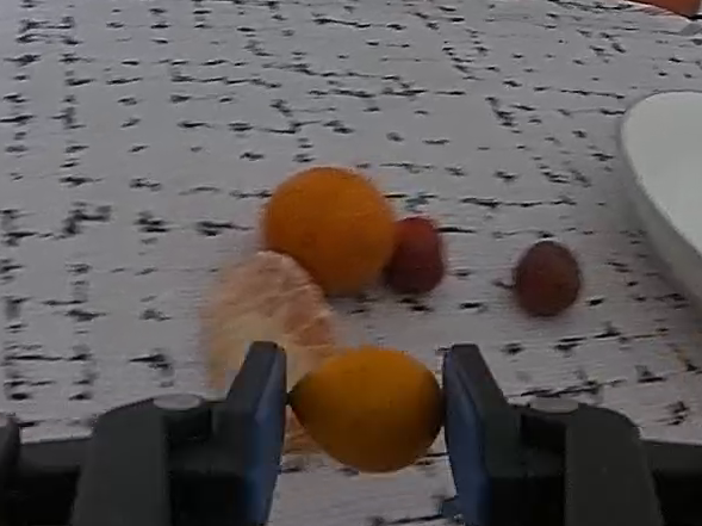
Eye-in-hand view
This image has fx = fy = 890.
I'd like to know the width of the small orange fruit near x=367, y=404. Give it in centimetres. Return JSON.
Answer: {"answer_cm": 2.1}
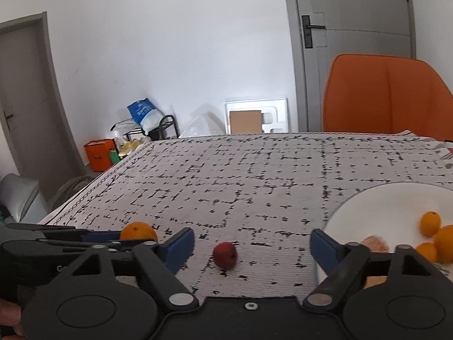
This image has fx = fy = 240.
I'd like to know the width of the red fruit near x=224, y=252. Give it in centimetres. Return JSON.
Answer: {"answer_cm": 2.2}
